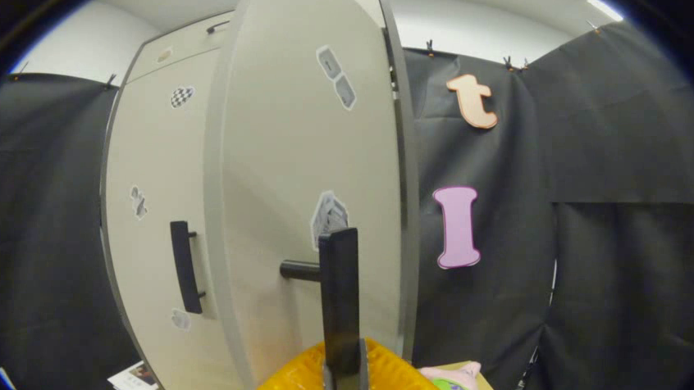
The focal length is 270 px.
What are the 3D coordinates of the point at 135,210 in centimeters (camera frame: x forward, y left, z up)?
(32.6, 34.0, -0.8)

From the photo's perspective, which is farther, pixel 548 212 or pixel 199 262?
pixel 548 212

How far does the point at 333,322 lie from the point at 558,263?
1.078 m

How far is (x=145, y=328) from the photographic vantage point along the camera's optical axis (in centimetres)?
31.7

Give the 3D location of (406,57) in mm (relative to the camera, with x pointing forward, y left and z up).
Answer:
(948, -242, 667)

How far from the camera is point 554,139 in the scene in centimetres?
78.7

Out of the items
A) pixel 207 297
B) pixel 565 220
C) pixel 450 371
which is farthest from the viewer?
pixel 565 220

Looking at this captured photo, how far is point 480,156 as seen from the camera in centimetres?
85.8

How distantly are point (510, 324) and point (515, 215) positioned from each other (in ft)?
1.659

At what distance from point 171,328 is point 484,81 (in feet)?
4.401

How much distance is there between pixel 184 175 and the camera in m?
0.329

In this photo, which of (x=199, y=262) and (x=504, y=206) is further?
(x=504, y=206)

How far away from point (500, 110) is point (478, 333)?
1015mm

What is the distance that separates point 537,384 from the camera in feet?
2.146

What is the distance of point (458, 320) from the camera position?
80.2cm

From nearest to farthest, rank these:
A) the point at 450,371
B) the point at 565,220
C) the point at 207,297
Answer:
1. the point at 207,297
2. the point at 450,371
3. the point at 565,220

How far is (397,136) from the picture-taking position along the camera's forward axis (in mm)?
316

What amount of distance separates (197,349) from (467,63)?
4.571 ft

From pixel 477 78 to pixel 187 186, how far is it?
1122mm

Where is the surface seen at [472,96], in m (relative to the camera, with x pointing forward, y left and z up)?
(0.888, -0.483, 0.463)

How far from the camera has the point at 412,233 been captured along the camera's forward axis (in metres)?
0.309

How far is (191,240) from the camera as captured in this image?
1.049 ft

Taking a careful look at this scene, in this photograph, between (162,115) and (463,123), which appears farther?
(463,123)
